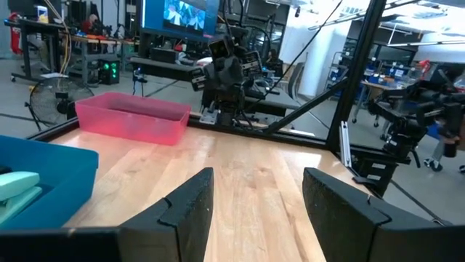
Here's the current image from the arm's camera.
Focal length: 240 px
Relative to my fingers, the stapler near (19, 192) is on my left.
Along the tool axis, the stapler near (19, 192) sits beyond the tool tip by 0.158 m.
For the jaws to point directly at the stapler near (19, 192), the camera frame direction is down.
